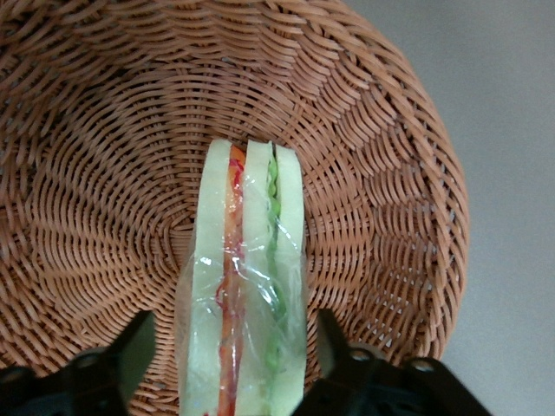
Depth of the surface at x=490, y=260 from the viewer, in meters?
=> 0.228 meters.
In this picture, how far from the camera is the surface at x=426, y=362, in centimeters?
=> 10.9 centimeters.
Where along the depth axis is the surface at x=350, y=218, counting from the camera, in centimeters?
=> 20.5 centimeters.
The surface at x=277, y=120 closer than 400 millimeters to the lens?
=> Yes.
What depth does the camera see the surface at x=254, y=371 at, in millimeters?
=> 125 millimeters.
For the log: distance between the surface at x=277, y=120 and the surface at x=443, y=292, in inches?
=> 5.1 inches.
